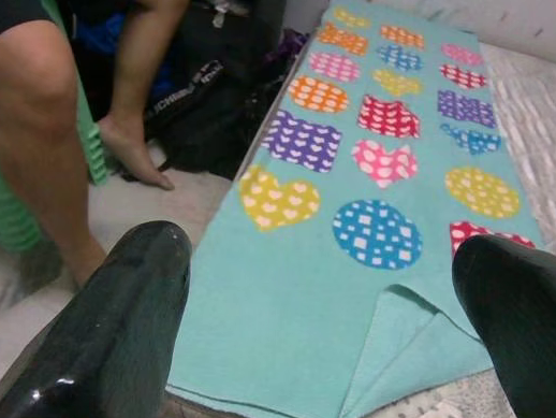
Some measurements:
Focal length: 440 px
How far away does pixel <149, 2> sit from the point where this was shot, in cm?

Somewhere near 94.6 centimetres.

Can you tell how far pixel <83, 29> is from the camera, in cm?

Close to 101.1 centimetres.

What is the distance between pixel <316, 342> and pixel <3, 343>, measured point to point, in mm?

About 673 millimetres apart.

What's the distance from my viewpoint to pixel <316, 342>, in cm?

I'd estimate 45.7 centimetres.

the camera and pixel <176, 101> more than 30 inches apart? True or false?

True.

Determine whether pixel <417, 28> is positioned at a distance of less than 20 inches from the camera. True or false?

False.

